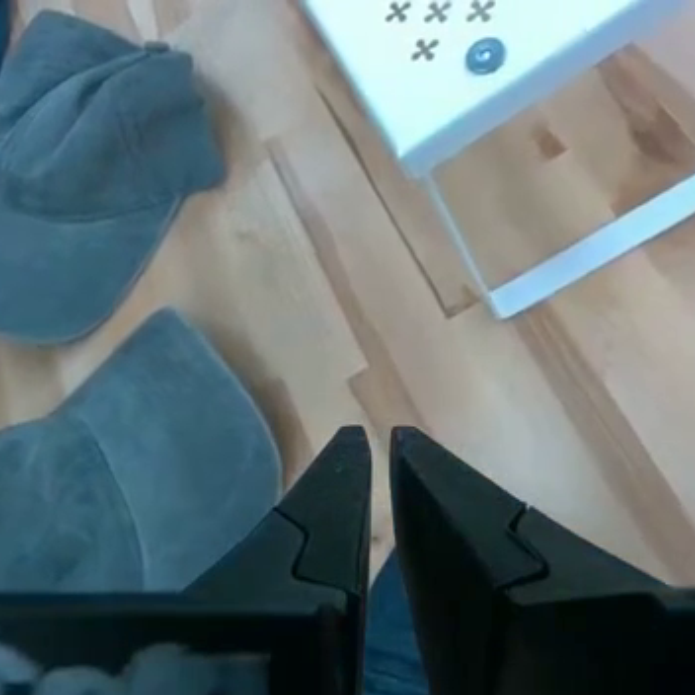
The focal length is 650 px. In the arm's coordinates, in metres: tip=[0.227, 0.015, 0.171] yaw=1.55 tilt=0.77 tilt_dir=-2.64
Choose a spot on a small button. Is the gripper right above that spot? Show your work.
Small button: pixel (484, 58)
Where the gripper would land: (547, 509)
Error right in the picture: about 0.016 m, ignoring height (the point only appears left of the landing spot because of the viewpoint)
Error up in the picture: about 0.095 m
Picture right, in the arm's axes = (cos(yaw), sin(yaw)) = (cos(1.55), sin(1.55)) = (0.021, 1.000)
Picture up, in the arm's axes = (-sin(yaw), cos(yaw)) = (-1.000, 0.021)
Move = error right * picture right + error up * picture up = 0.016 * (0.021, 1.000) + 0.095 * (-1.000, 0.021) = (-0.095, 0.018) m
New position = tip + move = (0.227, 0.015) + (-0.095, 0.018) = (0.132, 0.033) m
Length of the move = sqrt((-0.095)^2 + 0.018^2) = 0.097 m
Lined up (within 0.02 m)? 0.097 >= 0.02, so no
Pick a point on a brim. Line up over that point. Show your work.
Brim: pixel (46, 273)
Where the gripper would land: (547, 509)
Error right in the picture: about -0.270 m
Error up in the picture: about 0.139 m
Picture right, in the arm's axes = (cos(yaw), sin(yaw)) = (cos(1.55), sin(1.55)) = (0.021, 1.000)
Picture up, in the arm's axes = (-sin(yaw), cos(yaw)) = (-1.000, 0.021)
Move = error right * picture right + error up * picture up = -0.270 * (0.021, 1.000) + 0.139 * (-1.000, 0.021) = (-0.145, -0.267) m
New position = tip + move = (0.227, 0.015) + (-0.145, -0.267) = (0.082, -0.252) m
Length of the move = sqrt((-0.145)^2 + (-0.267)^2) = 0.304 m
Already lined up (within 0.02 m)? 0.304 >= 0.02, so no
